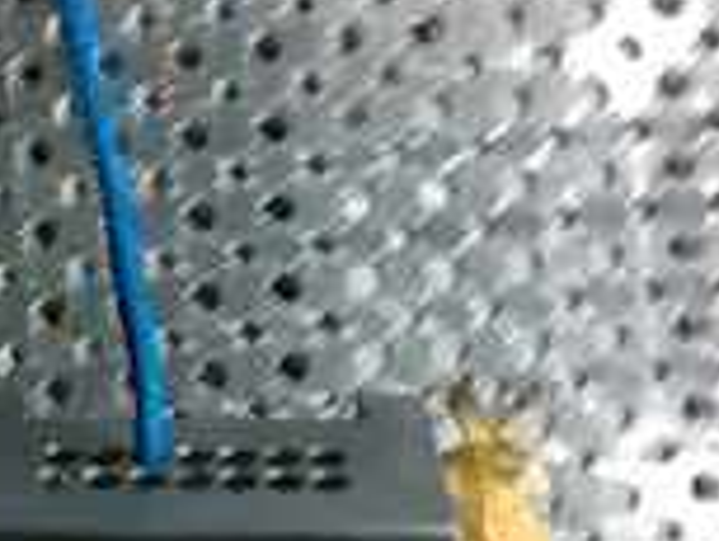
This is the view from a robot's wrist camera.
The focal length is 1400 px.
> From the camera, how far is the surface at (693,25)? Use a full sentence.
In camera coordinates, the surface at (693,25) has a depth of 37.3 cm.
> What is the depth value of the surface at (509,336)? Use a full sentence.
In this image, the depth of the surface at (509,336) is roughly 36.1 cm.
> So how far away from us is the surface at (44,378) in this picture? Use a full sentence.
Measured from the camera, the surface at (44,378) is 34.8 cm away.
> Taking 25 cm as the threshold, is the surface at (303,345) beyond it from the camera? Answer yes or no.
yes
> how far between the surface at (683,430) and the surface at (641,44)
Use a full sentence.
The surface at (683,430) and the surface at (641,44) are 9.7 cm apart.
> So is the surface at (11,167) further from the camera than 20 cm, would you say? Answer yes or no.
yes
